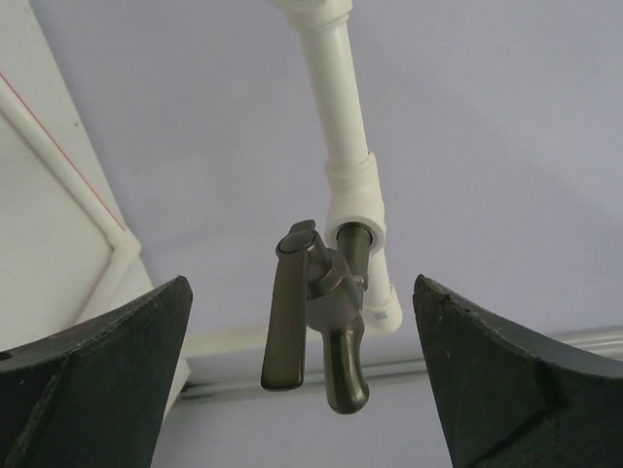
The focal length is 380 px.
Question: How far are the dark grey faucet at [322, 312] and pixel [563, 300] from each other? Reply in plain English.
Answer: Looks like 57.8 centimetres.

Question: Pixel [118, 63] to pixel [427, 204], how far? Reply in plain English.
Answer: Estimated: 48.3 centimetres.

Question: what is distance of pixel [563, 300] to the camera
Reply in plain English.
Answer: Somewhere near 59.5 centimetres.

